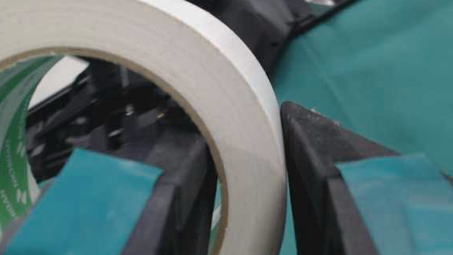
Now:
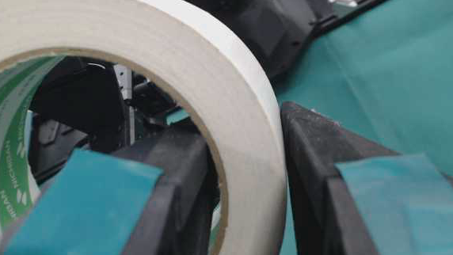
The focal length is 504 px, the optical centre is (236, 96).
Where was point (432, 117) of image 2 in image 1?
[412, 116]
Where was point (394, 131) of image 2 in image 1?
[375, 130]
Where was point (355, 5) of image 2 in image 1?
[331, 3]
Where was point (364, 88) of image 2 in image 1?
[344, 88]
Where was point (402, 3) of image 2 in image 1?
[378, 1]
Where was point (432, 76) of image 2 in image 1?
[409, 74]
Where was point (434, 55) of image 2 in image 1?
[411, 53]
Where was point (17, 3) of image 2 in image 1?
moved
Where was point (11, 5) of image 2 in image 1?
moved
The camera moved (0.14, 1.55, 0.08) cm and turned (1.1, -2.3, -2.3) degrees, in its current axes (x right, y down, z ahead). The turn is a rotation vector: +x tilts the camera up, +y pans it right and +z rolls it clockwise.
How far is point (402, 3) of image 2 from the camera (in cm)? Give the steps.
In image 1: (378, 1)
Lens distortion: small
With the camera's turn undone = (378, 1) rotated by (-1.1, 2.3, 2.3) degrees = (403, 16)
Shift in y = 16 - 3 = 13 px
Pixels from centre = 16 - 96 = -80 px
Depth = (focal length * move down - pixels from centre * move ahead) / shift = (504 * 1.55 - (-80) * 0.08) / 13 = (781.2 - (-6.4)) / 13 = 787.6 / 13 = 60.6 cm
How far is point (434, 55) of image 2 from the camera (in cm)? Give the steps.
In image 1: (411, 53)
Lens distortion: small
With the camera's turn undone = (411, 53) rotated by (-1.1, 2.3, 2.3) degrees = (435, 70)
Shift in y = 70 - 55 = 15 px
Pixels from centre = 70 - 96 = -26 px
Depth = (focal length * move down - pixels from centre * move ahead) / shift = (504 * 1.55 - (-26) * 0.08) / 15 = (781.2 - (-2.08)) / 15 = 783.28 / 15 = 52.2 cm
